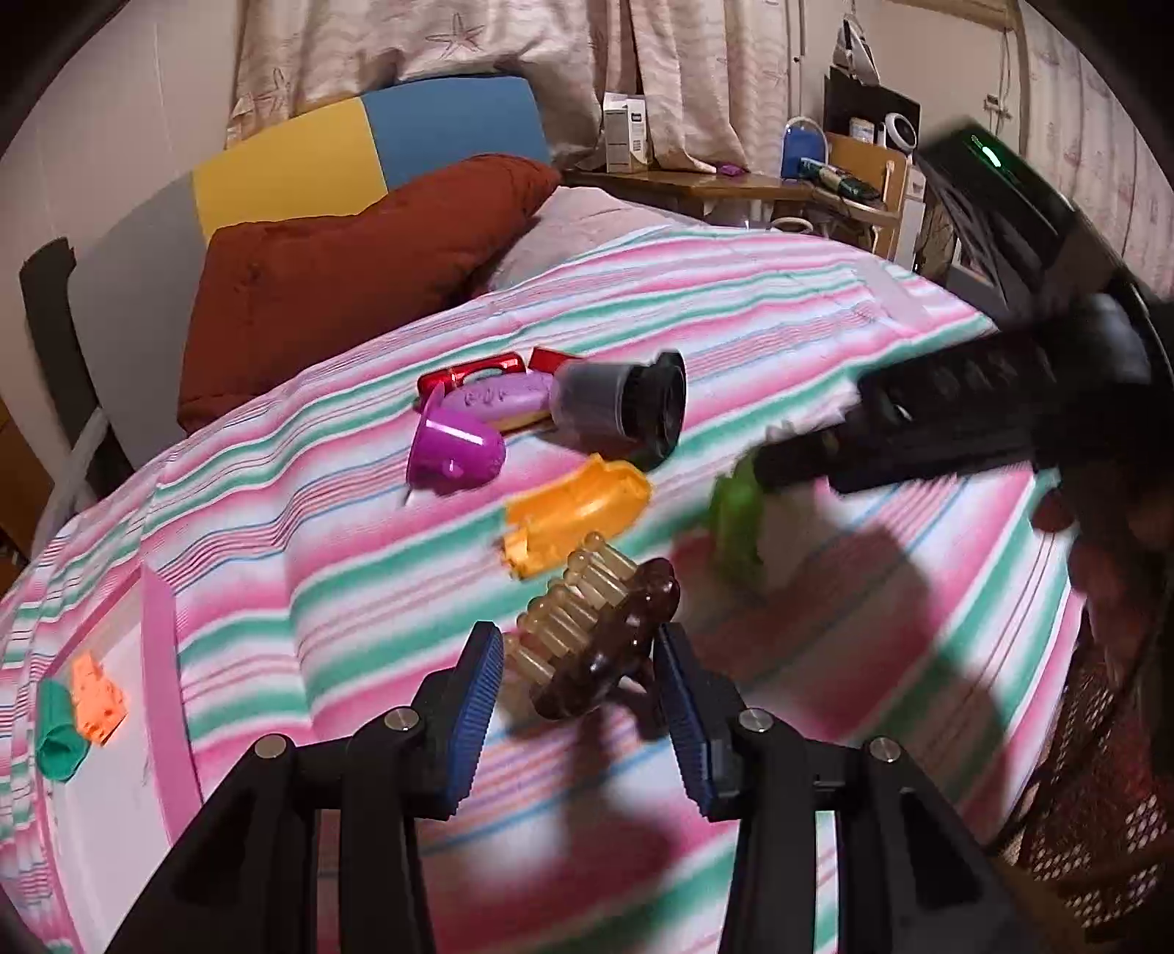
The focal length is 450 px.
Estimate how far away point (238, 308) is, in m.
0.365
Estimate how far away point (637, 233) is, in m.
0.505
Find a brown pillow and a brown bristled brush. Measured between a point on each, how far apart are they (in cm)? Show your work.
Brown pillow: at (287, 296), depth ≈ 37.7 cm
Brown bristled brush: at (596, 617), depth ≈ 12.9 cm
Difference in the image plane ≈ 42.0 cm
Depth difference = 37.7 - 12.9 = 24.8 cm
Straight-line distance = sqrt(difference in the image plane^2 + depth difference^2) = sqrt(42.0^2 + 24.8^2) = 48.8 cm
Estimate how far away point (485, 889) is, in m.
0.108
